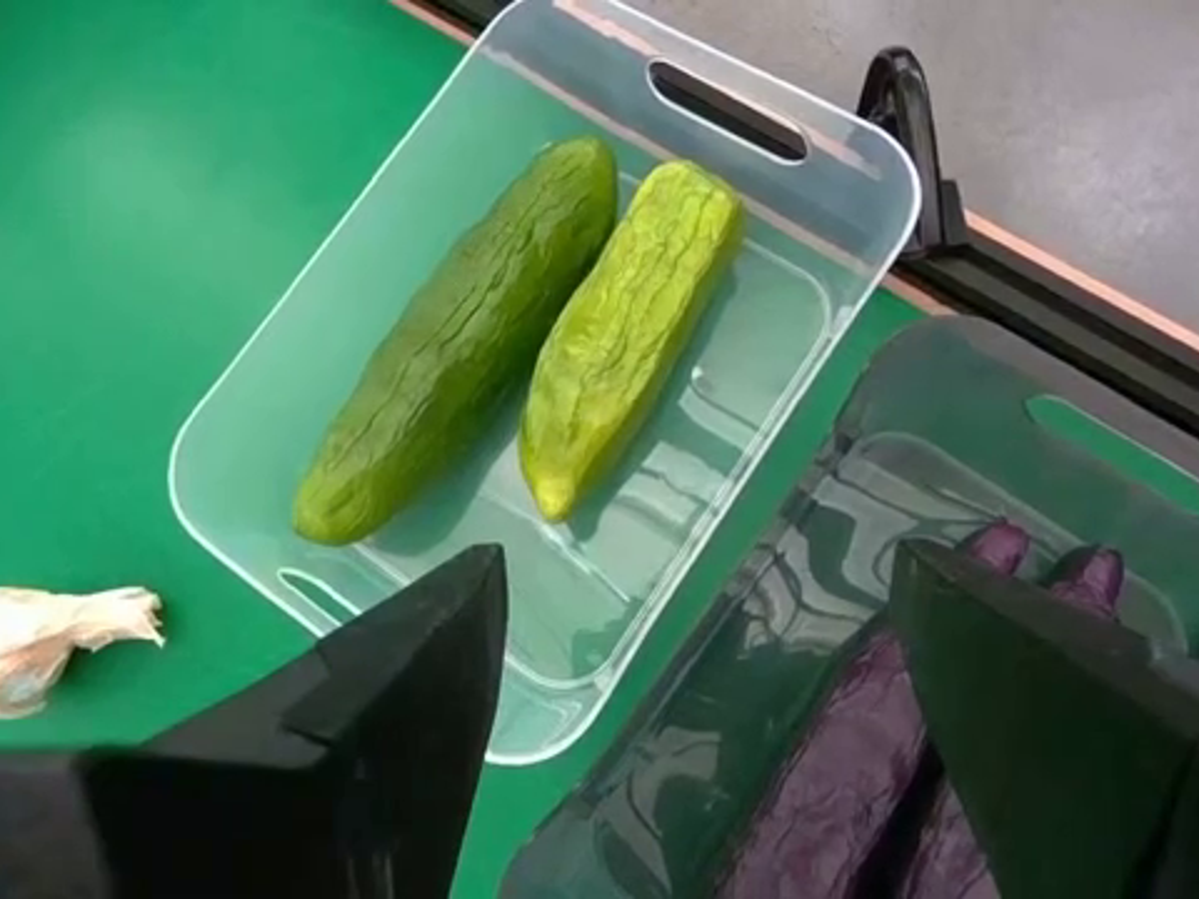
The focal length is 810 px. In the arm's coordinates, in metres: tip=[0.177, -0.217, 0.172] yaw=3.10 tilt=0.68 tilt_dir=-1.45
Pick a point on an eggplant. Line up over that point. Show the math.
Eggplant: pixel (815, 827)
Spot straight below the gripper: (707, 652)
Error right in the picture ≈ 0.028 m
Error up in the picture ≈ -0.048 m
Picture right, in the arm's axes = (cos(yaw), sin(yaw)) = (cos(3.10), sin(3.10)) = (-0.999, 0.042)
Picture up, in the arm's axes = (-sin(yaw), cos(yaw)) = (-0.042, -0.999)
Move = error right × picture right + error up × picture up = 0.028 × (-0.999, 0.042) + (-0.048) × (-0.042, -0.999) = (-0.026, 0.049) m
Goal = tip + move = (0.177, -0.217) + (-0.026, 0.049) = (0.151, -0.168) m
Distance to move = √((-0.026)² + 0.049²) = 0.055 m
Lined up before the move (within 0.02 m)? 0.055 ≥ 0.02, so no
